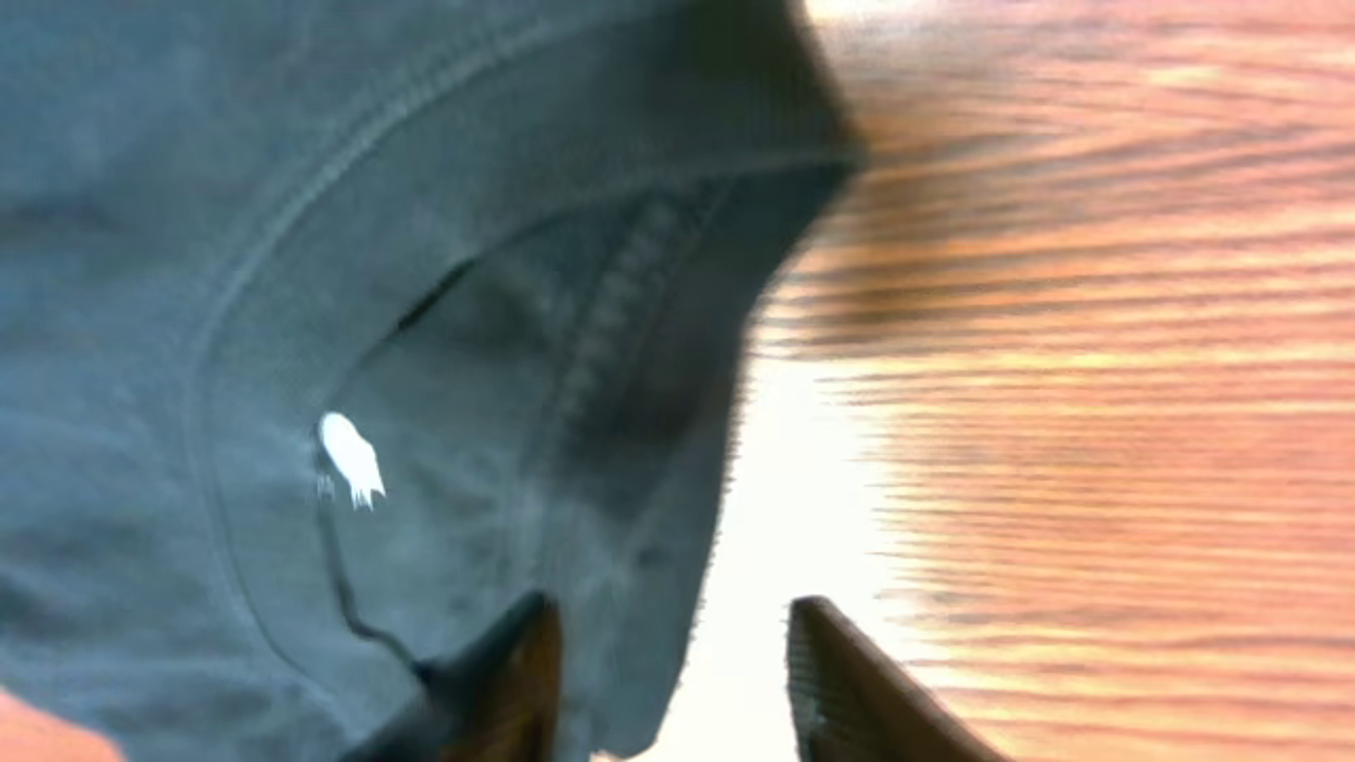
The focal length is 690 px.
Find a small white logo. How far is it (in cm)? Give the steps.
Pixel: (350, 451)
Opposite edges: (331, 413), (372, 492)
Apparent size = √((372 - 331)² + (492 - 413)²) = 89 px
Real size ≈ 1.9 cm
Distance from the camera = focal length · real size / apparent size = 690 · 1.9 / 89 = 14.7 cm
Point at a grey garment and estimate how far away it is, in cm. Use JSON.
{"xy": [426, 214], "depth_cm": 12.0}
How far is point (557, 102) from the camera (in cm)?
10.9
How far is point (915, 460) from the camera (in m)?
0.13
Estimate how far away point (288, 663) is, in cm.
17.3
